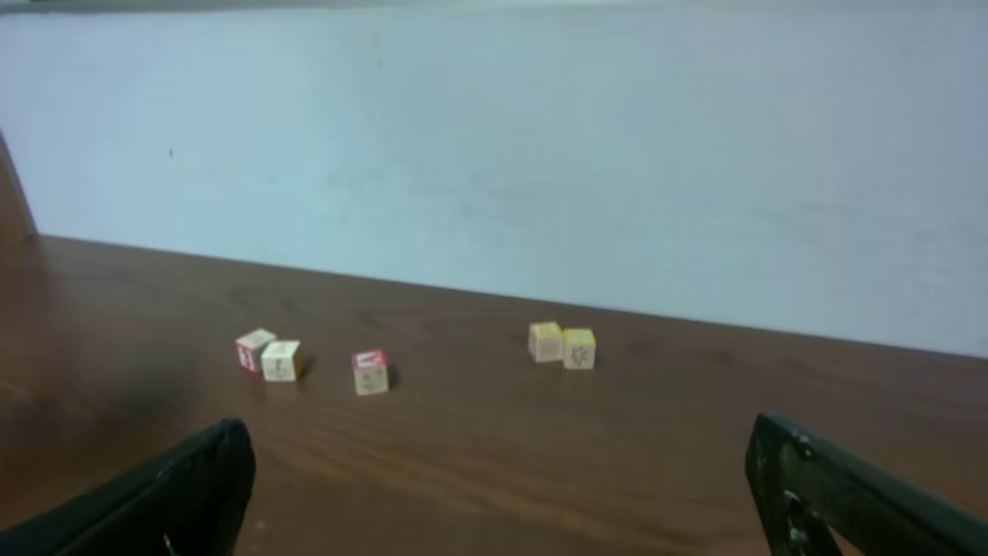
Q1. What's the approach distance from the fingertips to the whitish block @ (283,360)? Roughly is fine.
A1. approx. 33 centimeters

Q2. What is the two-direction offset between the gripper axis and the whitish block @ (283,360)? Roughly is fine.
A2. left 20 centimeters, down 20 centimeters

